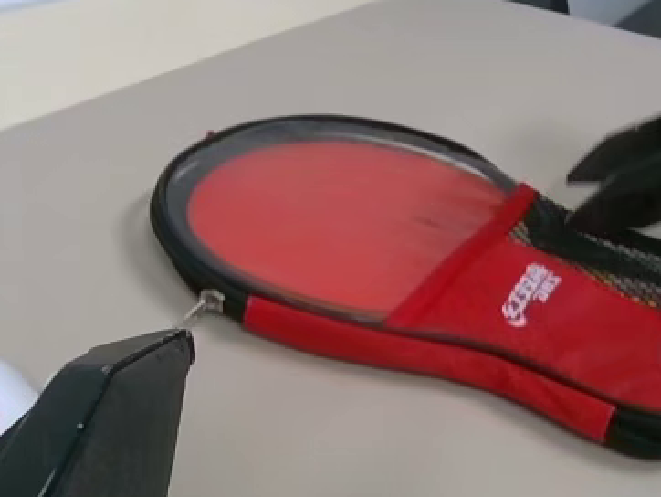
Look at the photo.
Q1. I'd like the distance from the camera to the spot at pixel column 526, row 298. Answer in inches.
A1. 11.9 inches

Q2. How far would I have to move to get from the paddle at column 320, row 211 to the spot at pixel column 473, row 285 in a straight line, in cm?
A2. 9.4 centimeters

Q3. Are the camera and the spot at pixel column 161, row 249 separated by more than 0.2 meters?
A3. Yes

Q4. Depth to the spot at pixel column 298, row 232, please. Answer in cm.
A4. 34.9 centimeters

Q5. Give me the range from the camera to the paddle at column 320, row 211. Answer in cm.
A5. 36.9 centimeters

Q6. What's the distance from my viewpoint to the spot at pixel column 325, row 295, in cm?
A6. 30.4 centimeters

